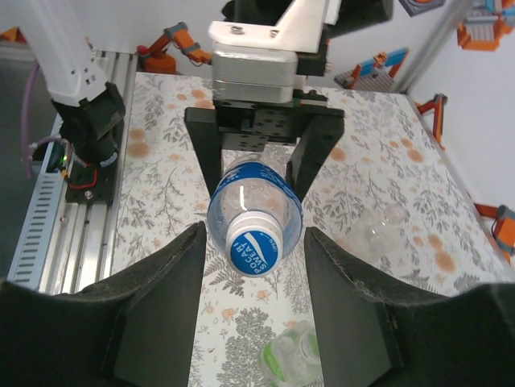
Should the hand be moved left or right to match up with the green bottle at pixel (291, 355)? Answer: Right.
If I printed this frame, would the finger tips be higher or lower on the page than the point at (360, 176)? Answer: Lower.
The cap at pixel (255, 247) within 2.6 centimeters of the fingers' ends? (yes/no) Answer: Yes.
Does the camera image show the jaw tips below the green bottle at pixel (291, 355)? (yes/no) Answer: No.
